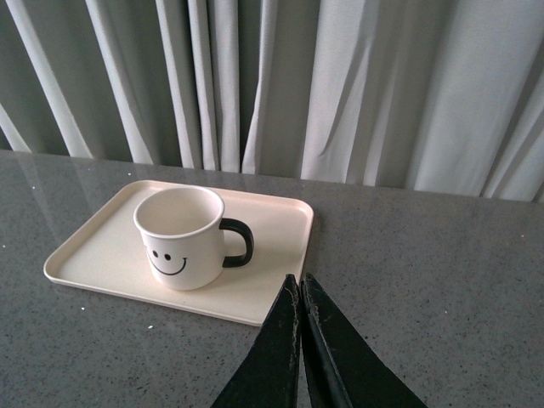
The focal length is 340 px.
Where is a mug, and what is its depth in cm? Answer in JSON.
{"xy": [180, 221], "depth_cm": 41.2}
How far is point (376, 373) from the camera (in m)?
0.06
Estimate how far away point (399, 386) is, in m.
0.06
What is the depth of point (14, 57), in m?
0.58
